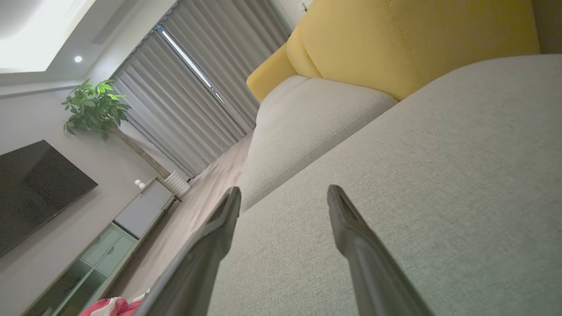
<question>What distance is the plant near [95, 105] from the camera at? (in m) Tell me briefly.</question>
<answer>2.66 meters or so.</answer>
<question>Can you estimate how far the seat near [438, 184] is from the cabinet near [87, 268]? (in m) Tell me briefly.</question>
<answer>It comes to 2.45 meters.</answer>
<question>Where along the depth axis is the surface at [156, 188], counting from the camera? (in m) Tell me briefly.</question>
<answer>The camera is 2.77 meters from the surface at [156, 188].</answer>
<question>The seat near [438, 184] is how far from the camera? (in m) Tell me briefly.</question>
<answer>Roughly 0.22 meters from the viewpoint.</answer>
